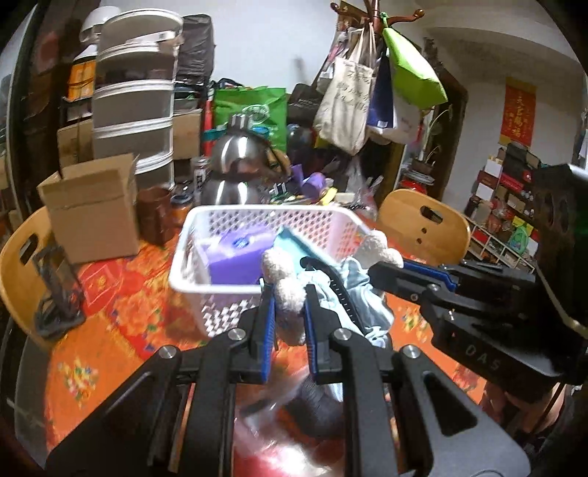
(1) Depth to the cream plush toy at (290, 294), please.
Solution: About 10.8 centimetres.
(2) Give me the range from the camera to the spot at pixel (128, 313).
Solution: About 28.8 centimetres.
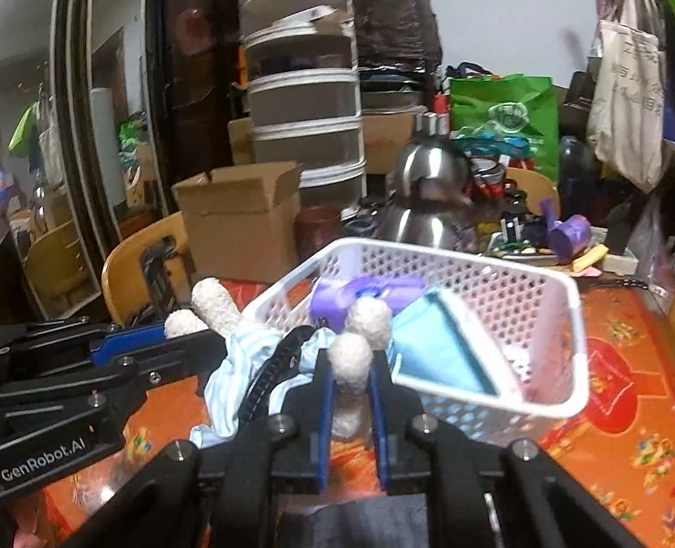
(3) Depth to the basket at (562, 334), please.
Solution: About 25.8 centimetres.
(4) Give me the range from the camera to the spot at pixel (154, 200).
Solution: About 151.8 centimetres.
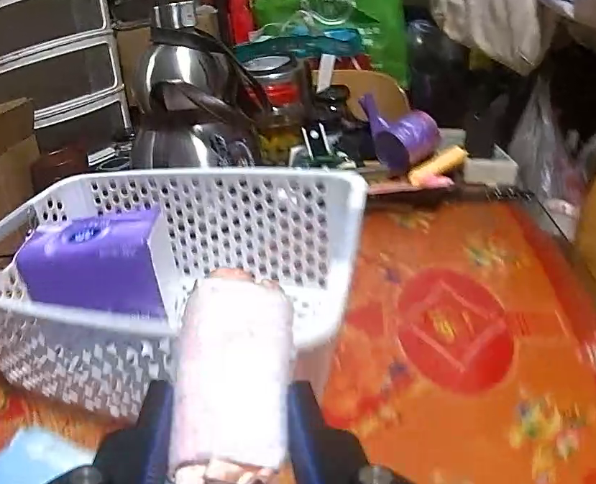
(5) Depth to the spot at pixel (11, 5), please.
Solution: About 46.3 centimetres.
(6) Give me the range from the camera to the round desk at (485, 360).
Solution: About 32.9 centimetres.
